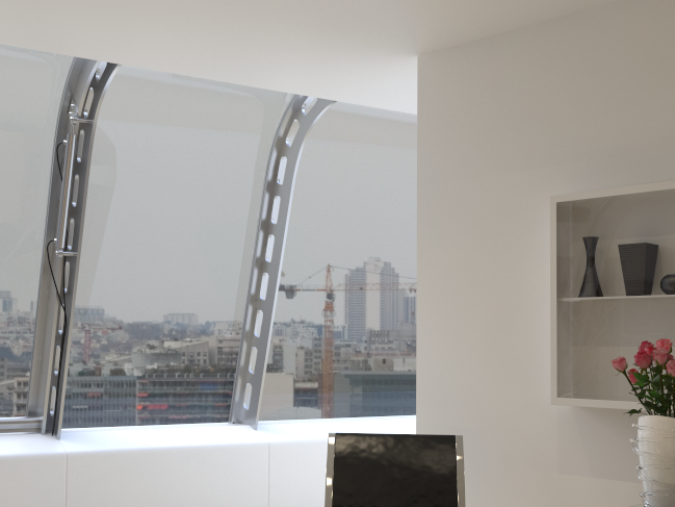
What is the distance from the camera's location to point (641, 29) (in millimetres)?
4102

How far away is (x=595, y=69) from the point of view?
4.24 meters

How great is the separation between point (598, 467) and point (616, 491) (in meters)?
0.12

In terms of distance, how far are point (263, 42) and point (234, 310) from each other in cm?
282

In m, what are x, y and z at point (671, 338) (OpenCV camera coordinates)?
(1.33, 0.34, 3.72)

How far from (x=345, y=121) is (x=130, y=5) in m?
3.02

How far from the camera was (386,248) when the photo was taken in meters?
7.72

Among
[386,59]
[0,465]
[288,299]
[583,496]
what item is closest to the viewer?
[583,496]

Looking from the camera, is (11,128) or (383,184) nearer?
(11,128)

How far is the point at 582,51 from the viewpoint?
429 centimetres

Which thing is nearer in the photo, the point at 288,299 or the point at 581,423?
the point at 581,423

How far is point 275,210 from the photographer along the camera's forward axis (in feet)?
23.2

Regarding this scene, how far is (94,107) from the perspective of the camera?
5.87 metres

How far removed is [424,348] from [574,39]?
166 centimetres

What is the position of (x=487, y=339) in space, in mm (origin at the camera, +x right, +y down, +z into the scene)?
(730, 423, 4520)

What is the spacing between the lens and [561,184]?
14.1 feet

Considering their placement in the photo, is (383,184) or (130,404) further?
(383,184)

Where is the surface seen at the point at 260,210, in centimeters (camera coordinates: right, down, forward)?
(-59, -32, 703)

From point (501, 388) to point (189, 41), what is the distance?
233cm

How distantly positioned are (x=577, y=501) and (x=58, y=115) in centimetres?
403

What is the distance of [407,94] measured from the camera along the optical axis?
5719mm

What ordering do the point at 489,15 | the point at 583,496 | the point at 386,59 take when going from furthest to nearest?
the point at 386,59
the point at 489,15
the point at 583,496

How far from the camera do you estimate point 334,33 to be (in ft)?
15.1
